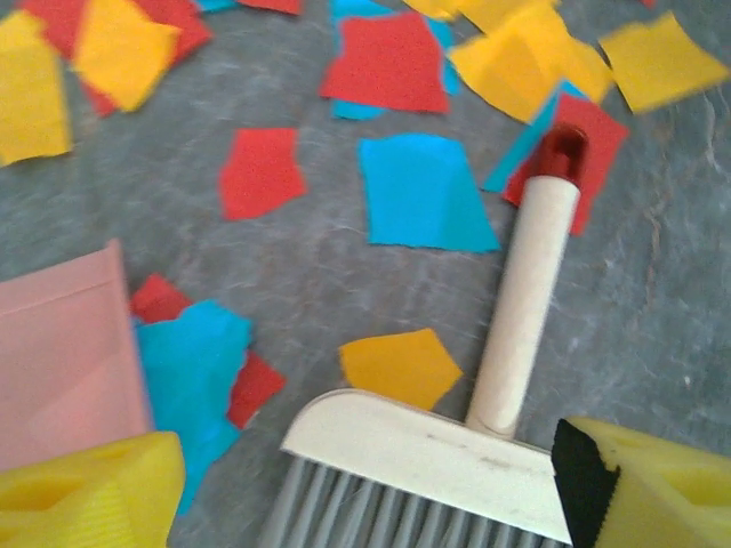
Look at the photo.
distance from camera to the point at x=723, y=232 - 22.3 cm
distance from camera to the point at x=407, y=370 - 20.2 cm
distance from camera to the point at x=581, y=265 - 21.5 cm
